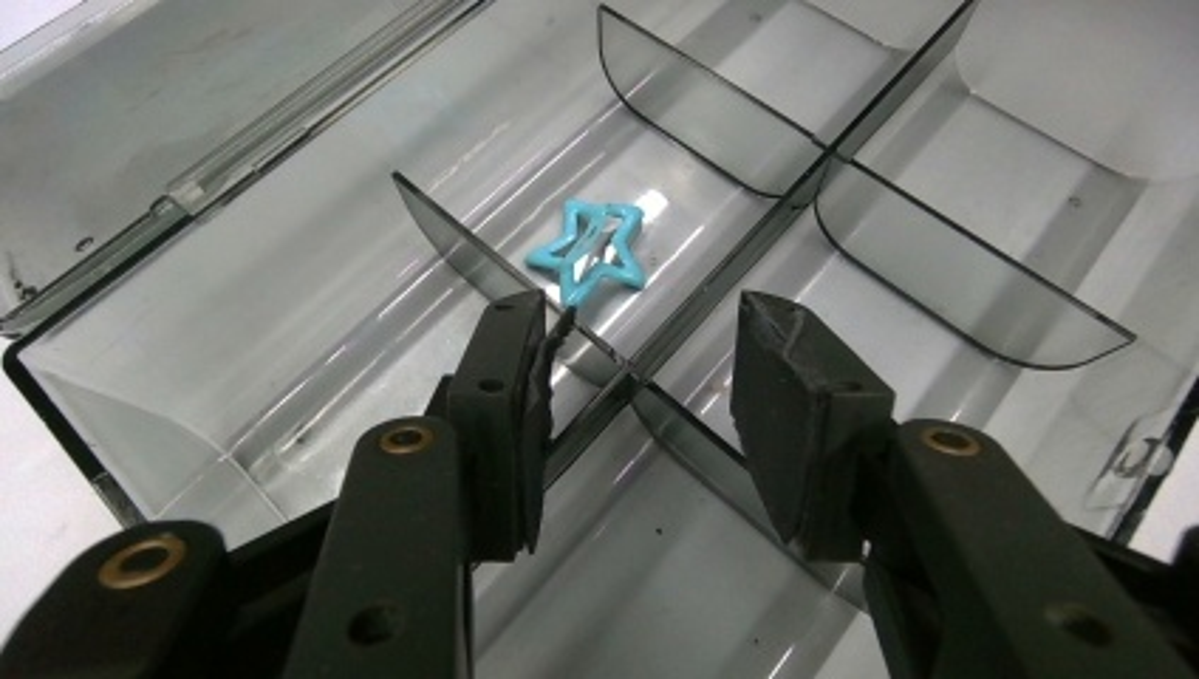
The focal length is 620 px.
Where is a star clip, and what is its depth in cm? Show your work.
Position in the image: (566, 258)
Edge pixels: (526, 255), (628, 250)
Size in pixels = √((628 - 526)² + (255 - 250)²) = 102 px
Real size ≈ 2.2 cm
Depth = focal length · real size / size in pixels = 620 · 2.2 / 102 = 13.4 cm
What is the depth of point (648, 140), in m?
0.15
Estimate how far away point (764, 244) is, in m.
0.12
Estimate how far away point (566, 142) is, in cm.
14.9
